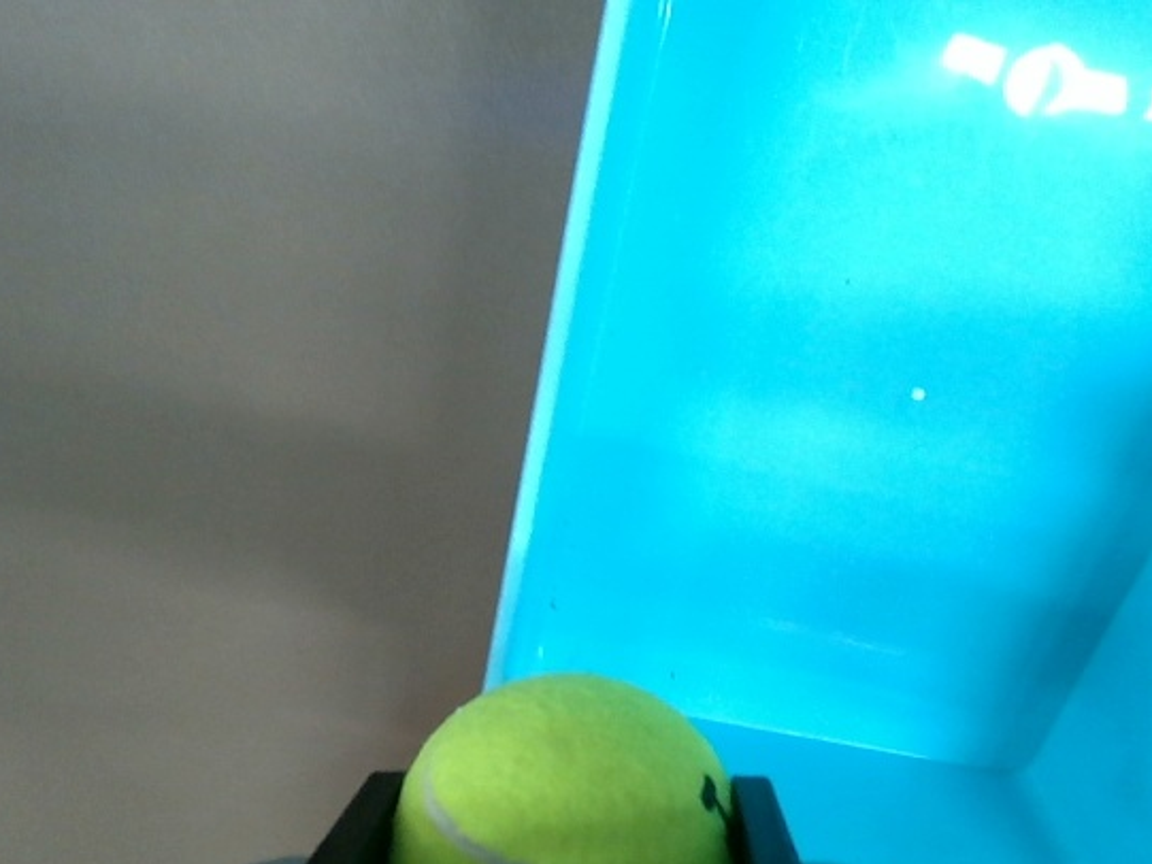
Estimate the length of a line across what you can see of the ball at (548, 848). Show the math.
Actual size ≈ 5.6 cm
Edge pixels: (392, 848), (729, 848)
Size in the image = 729 − 392 = 337 px
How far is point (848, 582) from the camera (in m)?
0.316
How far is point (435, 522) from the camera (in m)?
0.304
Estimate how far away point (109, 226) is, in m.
0.259
